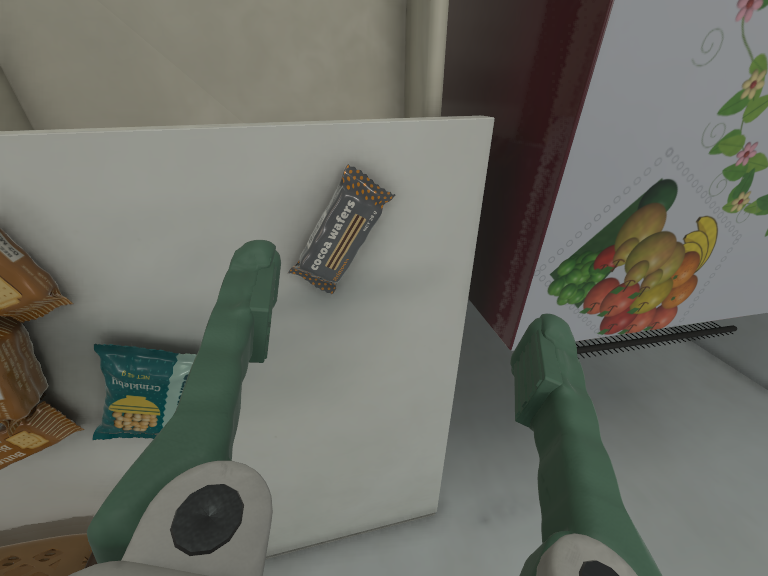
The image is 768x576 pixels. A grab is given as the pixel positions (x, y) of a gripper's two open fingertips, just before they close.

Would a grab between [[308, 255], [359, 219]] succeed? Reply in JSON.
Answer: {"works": false, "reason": "too_narrow"}

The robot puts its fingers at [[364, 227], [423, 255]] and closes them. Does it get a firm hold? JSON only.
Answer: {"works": false, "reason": "finger_hits_object"}

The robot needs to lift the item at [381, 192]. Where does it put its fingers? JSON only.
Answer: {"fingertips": [[305, 215], [366, 247]]}

